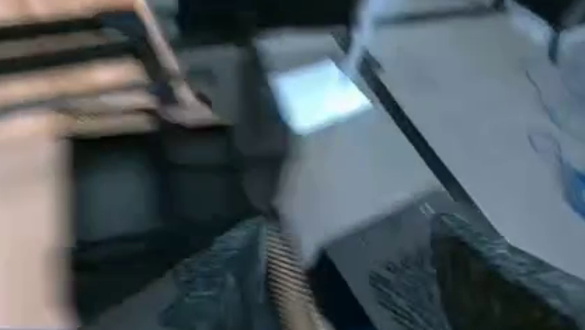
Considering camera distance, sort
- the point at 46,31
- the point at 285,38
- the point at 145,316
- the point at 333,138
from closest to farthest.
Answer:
the point at 145,316 → the point at 46,31 → the point at 333,138 → the point at 285,38

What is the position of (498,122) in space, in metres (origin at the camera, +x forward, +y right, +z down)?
(1.744, 0.808, -0.165)

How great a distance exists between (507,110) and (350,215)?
91.0cm

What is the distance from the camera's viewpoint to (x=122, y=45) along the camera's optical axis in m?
0.55

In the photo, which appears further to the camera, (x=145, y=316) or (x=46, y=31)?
(x=46, y=31)

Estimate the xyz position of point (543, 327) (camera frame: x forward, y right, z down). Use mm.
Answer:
(64, 36, 23)

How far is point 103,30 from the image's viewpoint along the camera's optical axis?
559 mm

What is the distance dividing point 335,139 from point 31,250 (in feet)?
3.93

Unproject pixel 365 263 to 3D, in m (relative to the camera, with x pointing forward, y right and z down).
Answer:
(0.623, 0.100, 0.135)

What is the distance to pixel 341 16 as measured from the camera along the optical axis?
180.9 centimetres

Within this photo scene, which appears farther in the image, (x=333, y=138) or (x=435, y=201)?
(x=333, y=138)

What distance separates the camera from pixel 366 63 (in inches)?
71.22

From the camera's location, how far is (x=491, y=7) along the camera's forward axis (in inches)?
91.27

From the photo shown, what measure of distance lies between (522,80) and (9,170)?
2022mm

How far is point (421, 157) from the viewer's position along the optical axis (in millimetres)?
1549

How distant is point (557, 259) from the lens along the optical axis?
1.39 meters

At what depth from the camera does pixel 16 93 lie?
49.5cm

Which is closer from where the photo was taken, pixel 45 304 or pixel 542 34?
pixel 45 304

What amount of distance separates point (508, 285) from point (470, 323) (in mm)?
17

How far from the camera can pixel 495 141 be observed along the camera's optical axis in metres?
1.68

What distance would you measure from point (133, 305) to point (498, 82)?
2092mm

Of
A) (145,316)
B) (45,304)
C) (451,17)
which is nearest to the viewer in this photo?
(145,316)

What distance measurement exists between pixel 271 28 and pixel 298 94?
30.8 centimetres
